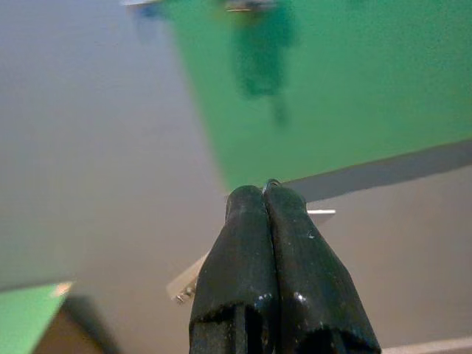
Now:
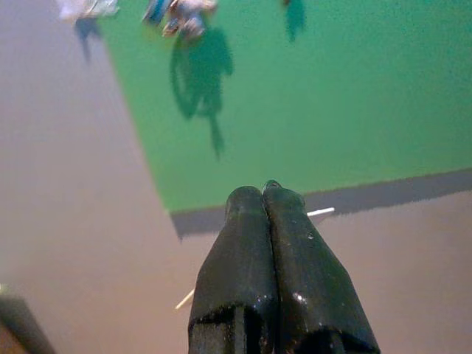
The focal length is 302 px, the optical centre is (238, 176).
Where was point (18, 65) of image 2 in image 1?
[87, 60]
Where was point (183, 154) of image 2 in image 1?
[245, 135]
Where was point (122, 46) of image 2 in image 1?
[186, 30]
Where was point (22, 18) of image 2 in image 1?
[91, 13]
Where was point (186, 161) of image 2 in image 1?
[248, 142]
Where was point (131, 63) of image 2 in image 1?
[195, 45]
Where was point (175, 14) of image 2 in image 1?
out of view
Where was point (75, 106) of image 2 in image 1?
[139, 96]
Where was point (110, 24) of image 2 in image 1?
[174, 8]
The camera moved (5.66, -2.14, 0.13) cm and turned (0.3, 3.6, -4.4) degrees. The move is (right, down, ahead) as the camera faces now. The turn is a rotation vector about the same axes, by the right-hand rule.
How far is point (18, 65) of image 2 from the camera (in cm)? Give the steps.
In image 1: (87, 60)
Lens distortion: small
Corrected for the turn = (87, 60) rotated by (-0.3, -3.6, 4.4) degrees = (73, 46)
Disparity in x = 73 - 18 = 55 px
Pixels from centre = 73 - 238 = -165 px
Depth = (focal length * move right - pixels from centre * move ahead) / disparity = (302 * 5.66 - (-165) * 0.13) / 55 = (1709.32 - (-21.45)) / 55 = 1730.77 / 55 = 31.5 cm
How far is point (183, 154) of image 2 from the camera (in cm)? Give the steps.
In image 1: (245, 135)
Lens distortion: small
Corrected for the turn = (245, 135) rotated by (-0.3, -3.6, 4.4) degrees = (229, 137)
Disparity in x = 229 - 183 = 46 px
Pixels from centre = 229 - 238 = -9 px
Depth = (focal length * move right - pixels from centre * move ahead) / disparity = (302 * 5.66 - (-9) * 0.13) / 46 = (1709.32 - (-1.17)) / 46 = 1710.49 / 46 = 37.2 cm
